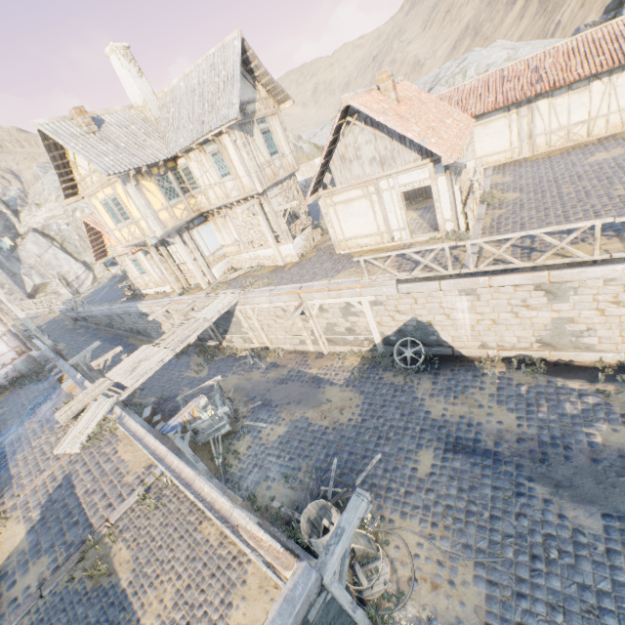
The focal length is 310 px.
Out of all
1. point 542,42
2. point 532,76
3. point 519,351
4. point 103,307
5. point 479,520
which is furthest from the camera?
point 542,42

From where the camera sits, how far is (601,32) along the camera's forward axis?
1531 cm

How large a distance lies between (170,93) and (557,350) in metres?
20.7

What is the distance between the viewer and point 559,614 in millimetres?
5707

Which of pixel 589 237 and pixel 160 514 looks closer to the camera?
pixel 160 514

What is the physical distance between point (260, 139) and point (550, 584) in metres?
17.9

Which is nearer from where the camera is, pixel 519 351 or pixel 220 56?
pixel 519 351

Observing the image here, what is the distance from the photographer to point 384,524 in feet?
26.1

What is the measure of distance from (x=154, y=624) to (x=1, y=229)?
60038 mm

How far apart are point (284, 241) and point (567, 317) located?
41.3 ft

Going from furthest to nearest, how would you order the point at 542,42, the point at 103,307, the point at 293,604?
the point at 542,42 > the point at 103,307 > the point at 293,604

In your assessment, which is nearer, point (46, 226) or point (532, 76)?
point (532, 76)

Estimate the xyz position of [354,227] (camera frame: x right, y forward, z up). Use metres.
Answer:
(1.97, 14.48, 3.96)

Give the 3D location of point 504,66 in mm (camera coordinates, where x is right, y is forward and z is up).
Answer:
(10967, 17859, 14036)

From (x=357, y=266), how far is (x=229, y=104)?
8.81 m

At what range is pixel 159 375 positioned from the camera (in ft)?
63.0

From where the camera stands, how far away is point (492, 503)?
7.49m

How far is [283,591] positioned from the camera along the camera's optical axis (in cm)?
473

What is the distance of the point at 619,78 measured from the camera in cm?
1431

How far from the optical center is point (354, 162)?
41.5 ft

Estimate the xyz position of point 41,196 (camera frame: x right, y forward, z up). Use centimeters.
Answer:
(-4054, 4675, 1731)

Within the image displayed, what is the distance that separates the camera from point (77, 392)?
1311 centimetres

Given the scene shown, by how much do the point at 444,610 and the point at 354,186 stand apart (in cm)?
1339
